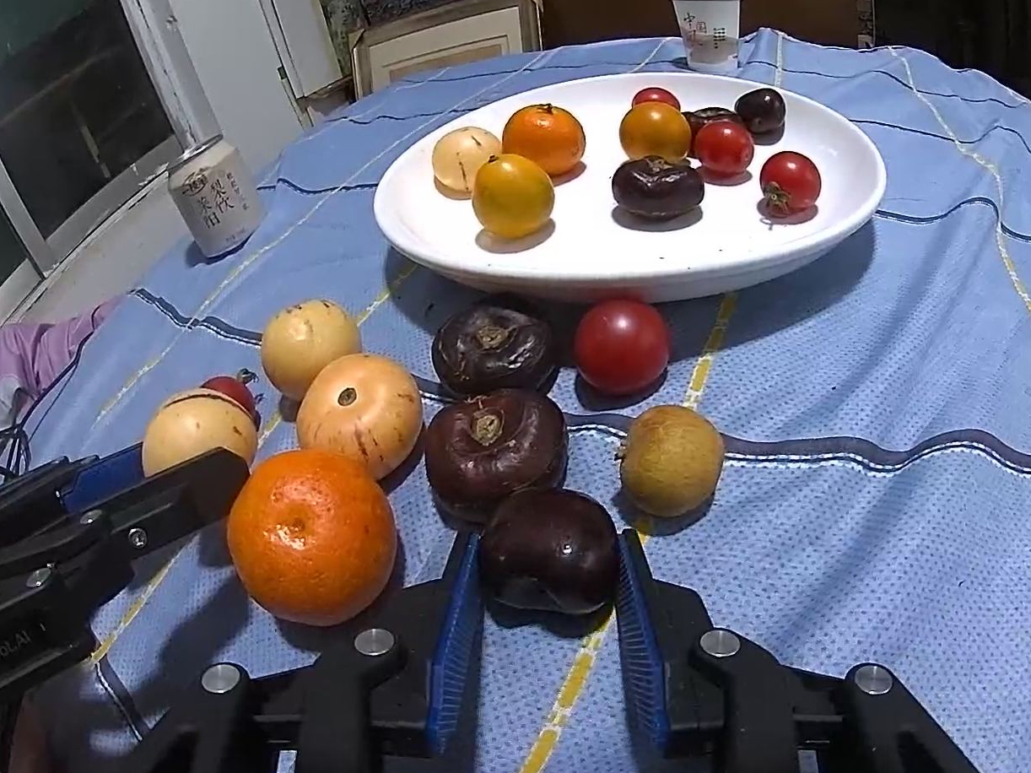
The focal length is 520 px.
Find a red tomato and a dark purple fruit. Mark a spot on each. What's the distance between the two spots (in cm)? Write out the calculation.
Red tomato: pixel (623, 346), depth ≈ 15.7 cm
Dark purple fruit: pixel (551, 548), depth ≈ 10.8 cm
Offset across the image ≈ 5.4 cm
Depth offset = 15.7 - 10.8 = 4.9 cm
Total distance = √(offset across the image² + depth offset²) = √(5.4² + 4.9²) = 7.3 cm
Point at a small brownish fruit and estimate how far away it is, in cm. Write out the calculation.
Pixel: (671, 462)
Opposite edges: (656, 517), (686, 407)
Size in the image = √((686 - 656)² + (517 - 407)²) = 114 px
Actual size ≈ 2.9 cm
Depth = focal length × actual size / size in the image = 520 × 2.9 / 114 = 13.2 cm
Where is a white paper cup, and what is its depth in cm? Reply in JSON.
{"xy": [704, 31], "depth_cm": 39.4}
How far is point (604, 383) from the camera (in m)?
0.162
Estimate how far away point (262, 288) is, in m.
0.283
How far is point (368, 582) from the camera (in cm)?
11.4
